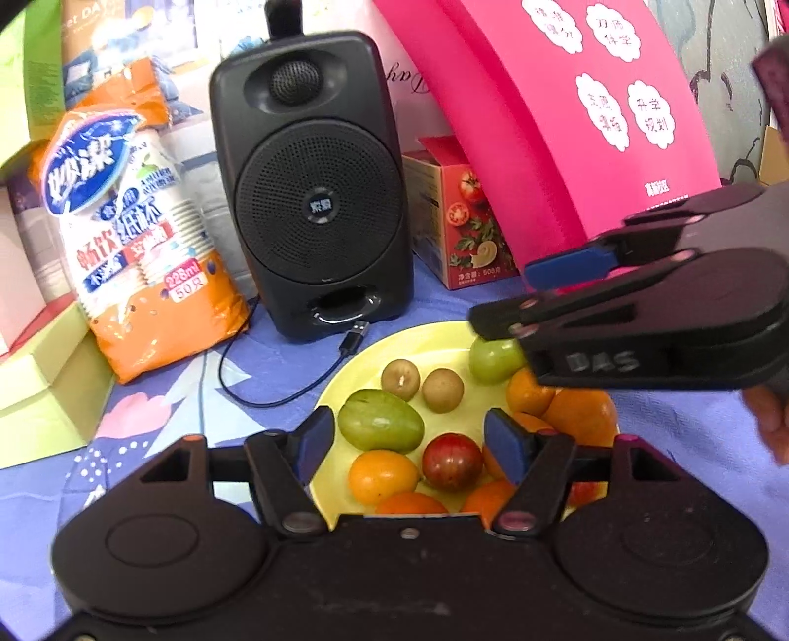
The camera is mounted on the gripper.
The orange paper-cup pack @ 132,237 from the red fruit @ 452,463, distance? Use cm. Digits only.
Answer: 28.1
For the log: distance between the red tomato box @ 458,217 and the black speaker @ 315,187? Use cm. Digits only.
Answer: 12.0
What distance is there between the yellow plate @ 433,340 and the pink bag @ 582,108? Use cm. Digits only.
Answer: 20.8
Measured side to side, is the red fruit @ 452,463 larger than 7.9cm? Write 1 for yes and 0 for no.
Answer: 0
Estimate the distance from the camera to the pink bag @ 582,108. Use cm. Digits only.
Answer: 21.5
